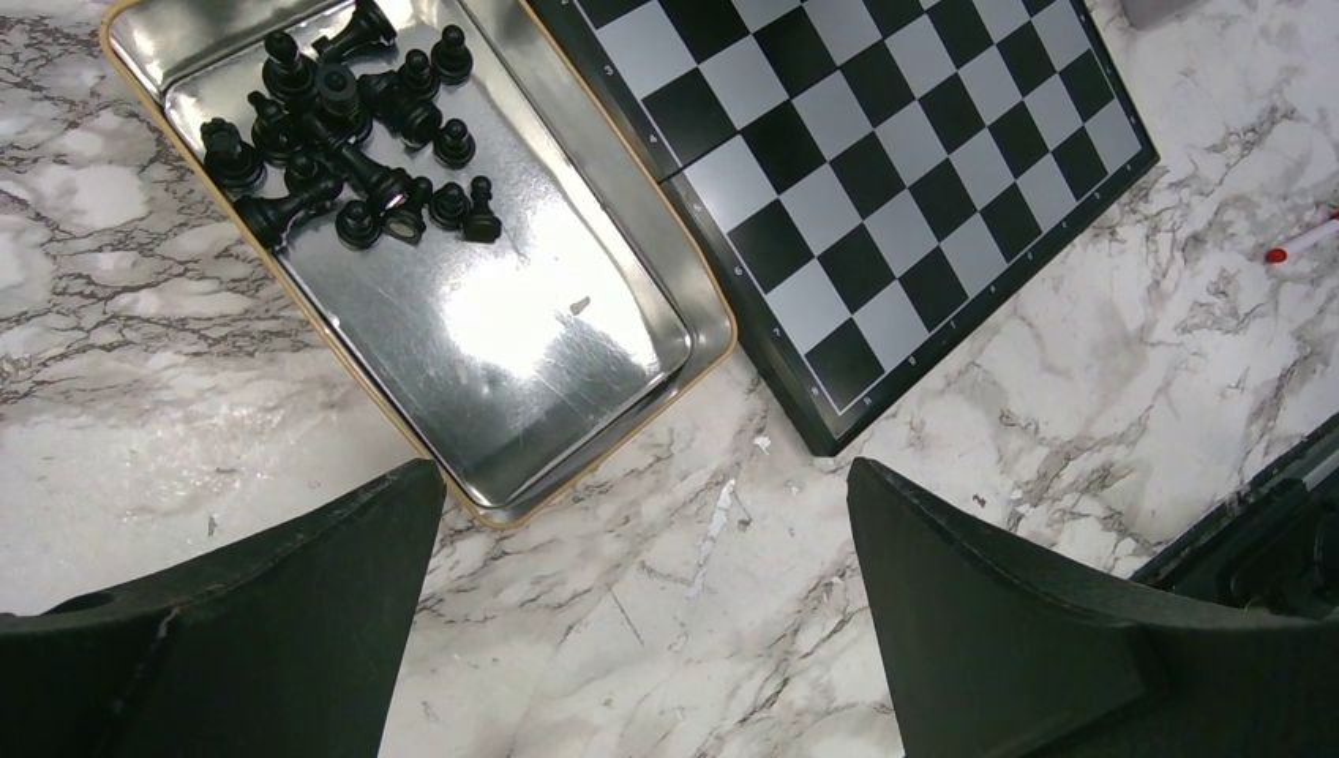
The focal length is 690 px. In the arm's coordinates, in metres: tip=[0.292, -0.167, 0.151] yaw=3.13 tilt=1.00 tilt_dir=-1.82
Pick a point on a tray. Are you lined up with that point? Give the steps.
Tray: pixel (518, 343)
Spot straight below the gripper: (537, 461)
Offset right in the image ≈ -0.010 m
Offset up in the image ≈ 0.047 m
Image right, in the arm's axes = (cos(yaw), sin(yaw)) = (cos(3.13), sin(3.13)) = (-1.000, 0.012)
Image up, in the arm's axes = (-sin(yaw), cos(yaw)) = (-0.012, -1.000)
Move = offset right × image right + offset up × image up = -0.010 × (-1.000, 0.012) + 0.047 × (-0.012, -1.000) = (0.009, -0.047) m
New position = tip + move = (0.292, -0.167) + (0.009, -0.047) = (0.301, -0.214) m
Length of the move = √(0.009² + (-0.047)²) = 0.048 m
Lined up (within 0.02 m)? 0.048 ≥ 0.02, so no
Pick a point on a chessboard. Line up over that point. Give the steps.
Chessboard: pixel (885, 142)
Spot straight below the gripper: (537, 461)
Offset right in the image ≈ 0.156 m
Offset up in the image ≈ 0.149 m
Image right, in the arm's axes = (cos(yaw), sin(yaw)) = (cos(3.13), sin(3.13)) = (-1.000, 0.012)
Image up, in the arm's axes = (-sin(yaw), cos(yaw)) = (-0.012, -1.000)
Move = offset right × image right + offset up × image up = 0.156 × (-1.000, 0.012) + 0.149 × (-0.012, -1.000) = (-0.158, -0.147) m
New position = tip + move = (0.292, -0.167) + (-0.158, -0.147) = (0.134, -0.314) m
Length of the move = √((-0.158)² + (-0.147)²) = 0.216 m
Lined up before moving (within 0.02 m)? 0.216 ≥ 0.02, so no
